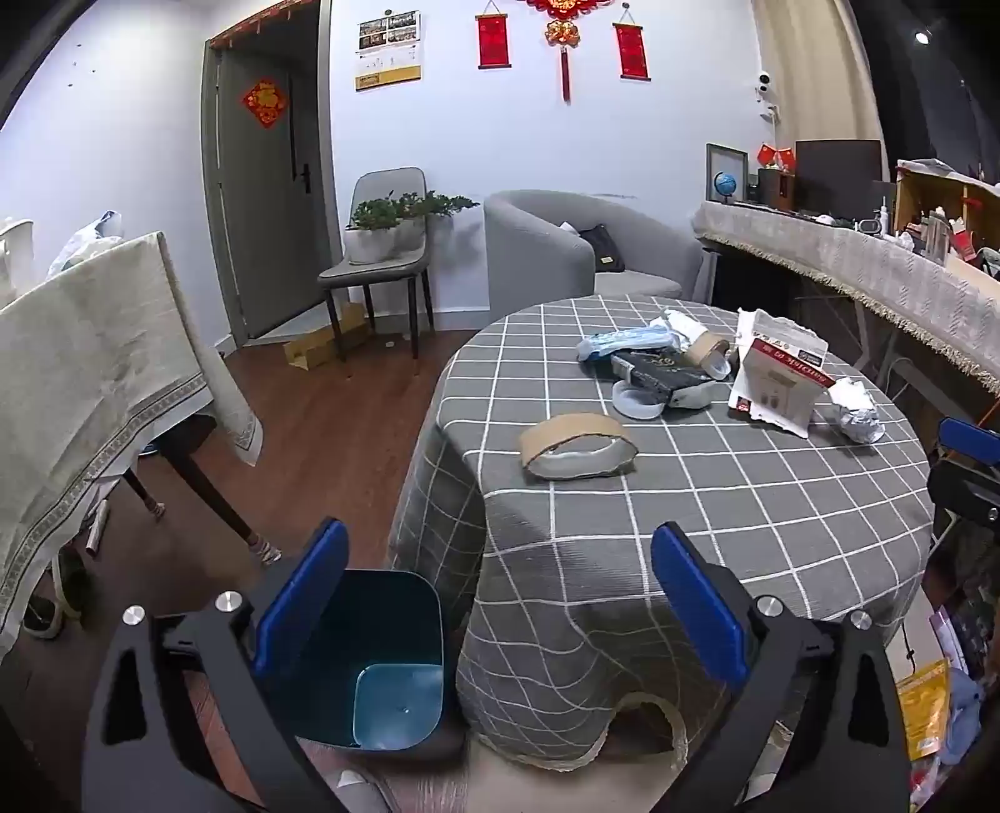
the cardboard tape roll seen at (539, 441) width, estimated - 35 mm.
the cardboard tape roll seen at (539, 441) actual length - 61 mm.
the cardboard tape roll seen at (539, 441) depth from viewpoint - 200 mm.
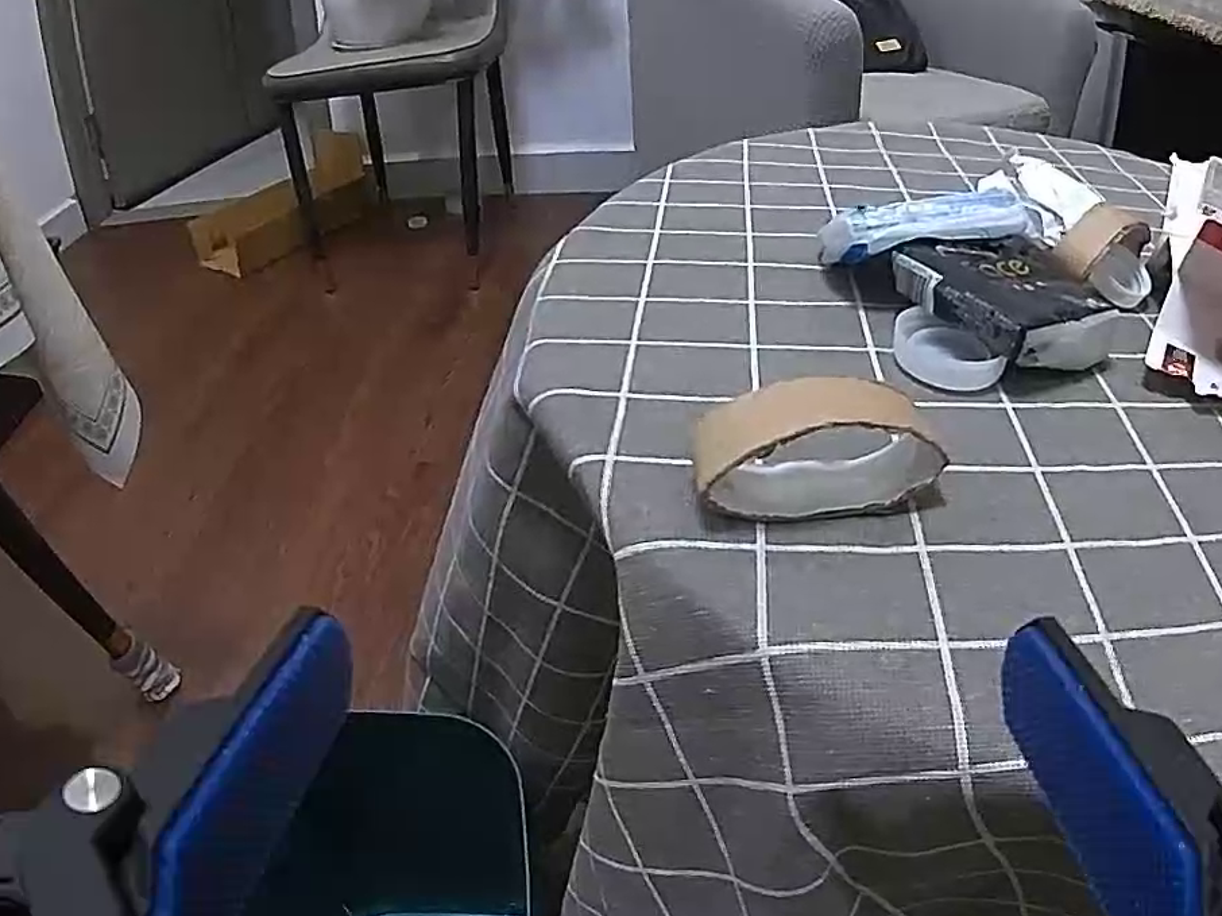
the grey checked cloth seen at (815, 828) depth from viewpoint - 166 mm.
